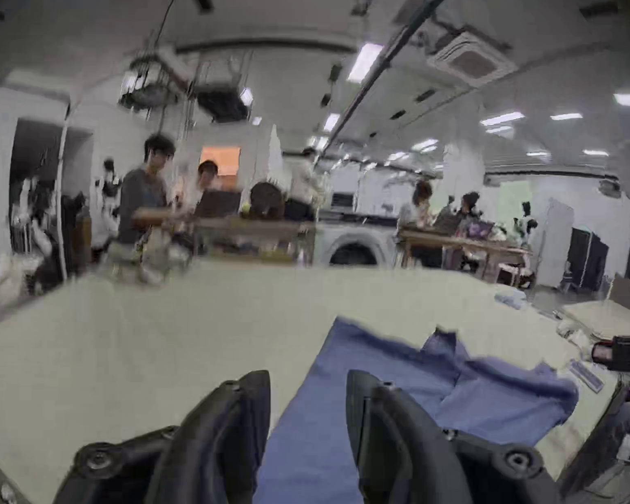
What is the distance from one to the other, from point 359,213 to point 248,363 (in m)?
1.31

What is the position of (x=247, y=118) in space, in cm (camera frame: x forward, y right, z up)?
(562.1, -181.6, 373.4)

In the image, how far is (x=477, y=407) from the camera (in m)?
0.27

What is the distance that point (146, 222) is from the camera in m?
1.29

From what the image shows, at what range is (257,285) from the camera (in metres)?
0.80

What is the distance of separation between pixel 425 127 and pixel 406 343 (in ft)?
27.73

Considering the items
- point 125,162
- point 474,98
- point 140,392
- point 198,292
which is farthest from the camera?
point 474,98

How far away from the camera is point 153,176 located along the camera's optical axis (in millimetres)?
1429

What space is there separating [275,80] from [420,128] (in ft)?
16.47

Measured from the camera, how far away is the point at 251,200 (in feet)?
4.61

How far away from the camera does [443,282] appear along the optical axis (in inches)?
40.96

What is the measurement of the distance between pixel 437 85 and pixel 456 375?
8431 millimetres

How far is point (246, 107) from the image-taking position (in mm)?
5200

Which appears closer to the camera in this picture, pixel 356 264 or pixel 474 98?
pixel 356 264

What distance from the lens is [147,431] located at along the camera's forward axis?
0.19m

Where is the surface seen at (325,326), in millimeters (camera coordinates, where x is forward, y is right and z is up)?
(554, 27, -182)

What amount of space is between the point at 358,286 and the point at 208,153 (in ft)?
20.55

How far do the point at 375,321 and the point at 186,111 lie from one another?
6767 mm

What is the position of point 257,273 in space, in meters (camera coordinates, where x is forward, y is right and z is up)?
(0.953, -0.240, -0.089)

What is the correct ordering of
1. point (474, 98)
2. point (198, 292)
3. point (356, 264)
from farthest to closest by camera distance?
point (474, 98) > point (356, 264) > point (198, 292)

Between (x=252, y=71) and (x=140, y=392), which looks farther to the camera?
(x=252, y=71)

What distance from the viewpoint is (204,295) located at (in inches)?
25.64

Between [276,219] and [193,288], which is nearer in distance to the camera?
[193,288]
